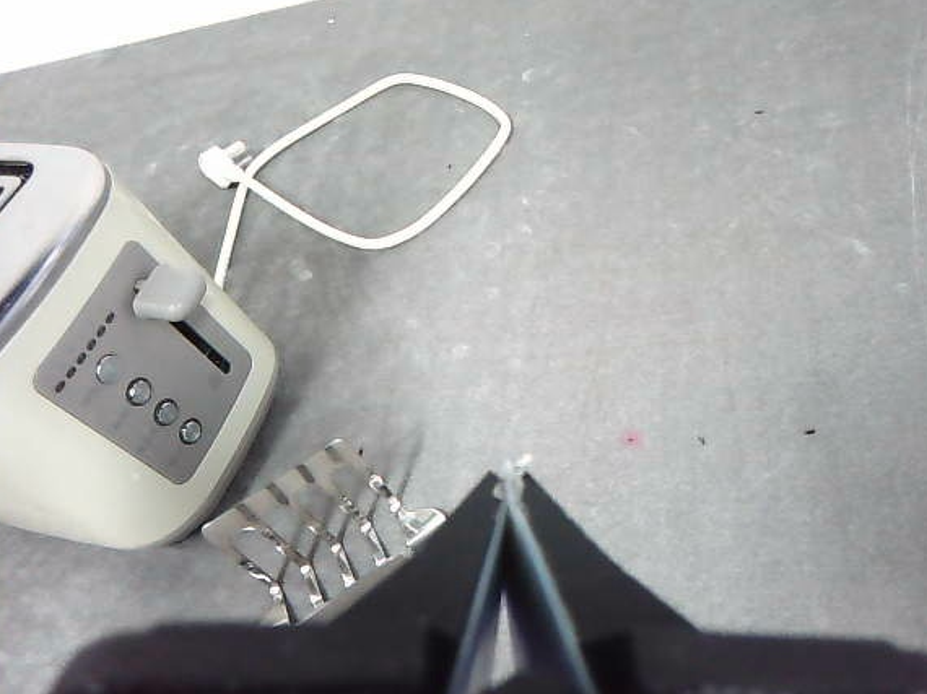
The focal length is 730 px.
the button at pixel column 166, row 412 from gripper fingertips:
0.295 meters
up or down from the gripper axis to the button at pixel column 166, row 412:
down
